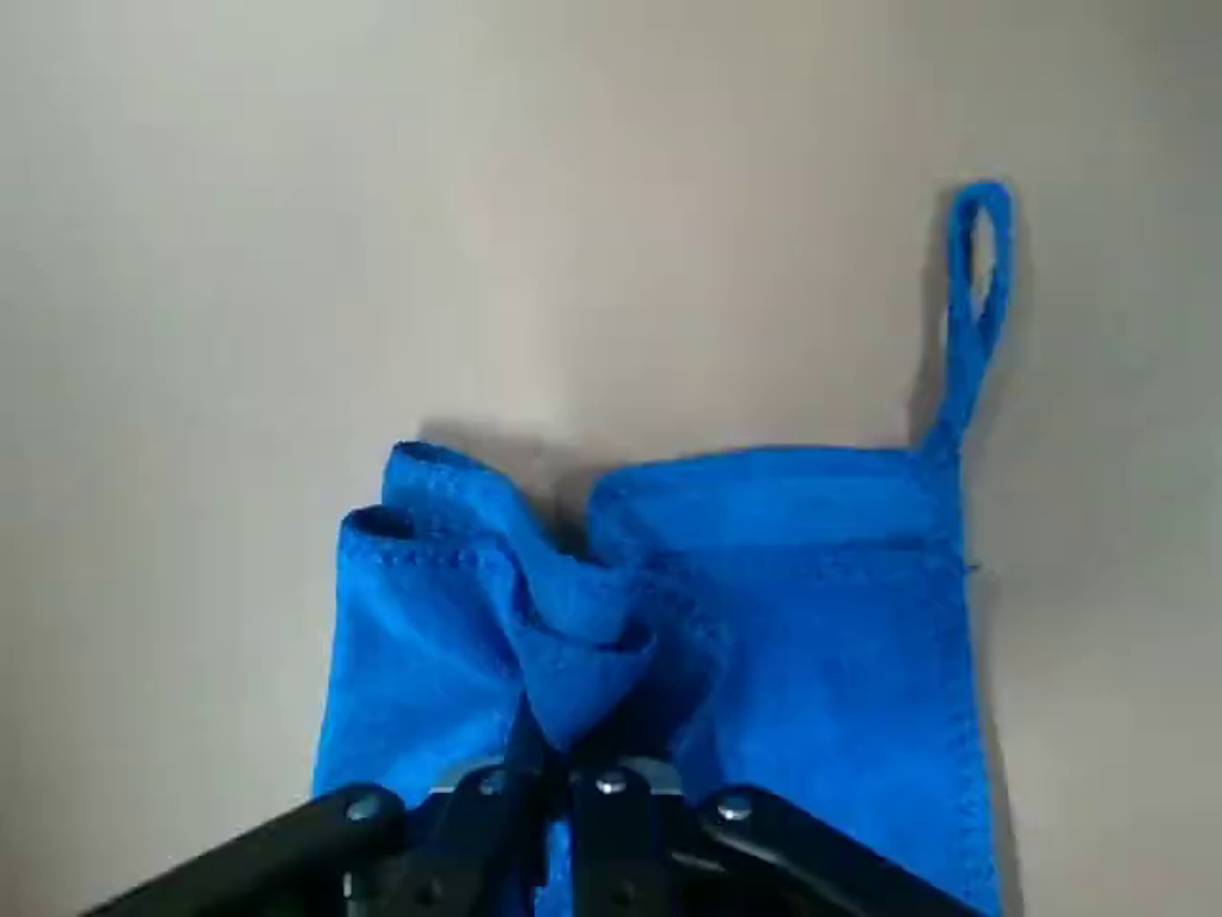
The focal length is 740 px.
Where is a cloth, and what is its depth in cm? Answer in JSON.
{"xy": [757, 621], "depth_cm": 14.5}
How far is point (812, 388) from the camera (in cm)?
13.7
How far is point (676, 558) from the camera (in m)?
0.15
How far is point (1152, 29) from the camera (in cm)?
11.5
